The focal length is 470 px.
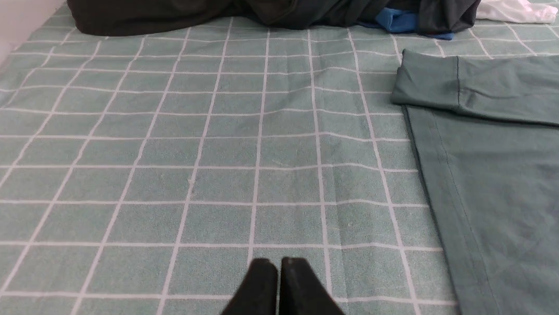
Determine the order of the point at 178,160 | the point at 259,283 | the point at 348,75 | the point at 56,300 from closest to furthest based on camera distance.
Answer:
the point at 259,283
the point at 56,300
the point at 178,160
the point at 348,75

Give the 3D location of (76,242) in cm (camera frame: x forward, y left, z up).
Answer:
(30.3, 13.2, -5.5)

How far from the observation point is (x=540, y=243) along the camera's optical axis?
301 millimetres

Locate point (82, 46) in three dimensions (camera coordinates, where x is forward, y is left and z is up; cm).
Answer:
(53.8, 22.3, 12.6)

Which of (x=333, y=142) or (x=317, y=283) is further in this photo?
(x=333, y=142)

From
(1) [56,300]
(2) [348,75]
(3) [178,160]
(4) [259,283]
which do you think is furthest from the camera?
(2) [348,75]

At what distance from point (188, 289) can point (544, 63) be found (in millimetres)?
436

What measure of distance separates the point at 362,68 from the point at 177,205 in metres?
0.26

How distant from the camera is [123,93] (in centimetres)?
45.4

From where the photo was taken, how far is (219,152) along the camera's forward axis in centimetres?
37.9

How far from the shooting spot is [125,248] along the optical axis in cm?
29.9

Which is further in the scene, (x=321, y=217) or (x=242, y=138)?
(x=242, y=138)

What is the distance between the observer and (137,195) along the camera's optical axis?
338 mm

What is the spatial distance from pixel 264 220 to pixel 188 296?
0.07 metres

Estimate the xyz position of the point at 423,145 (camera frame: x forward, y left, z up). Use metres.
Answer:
(0.384, -0.116, 0.009)

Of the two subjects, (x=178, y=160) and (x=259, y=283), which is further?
(x=178, y=160)

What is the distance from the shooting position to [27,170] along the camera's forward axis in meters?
0.36

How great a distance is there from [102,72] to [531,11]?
1.673 feet

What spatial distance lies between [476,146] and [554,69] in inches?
7.14

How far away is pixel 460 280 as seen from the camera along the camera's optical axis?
279mm

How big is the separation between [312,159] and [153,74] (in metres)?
0.21

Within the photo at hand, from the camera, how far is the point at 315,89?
1.502 feet

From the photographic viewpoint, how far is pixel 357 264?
28.9 cm
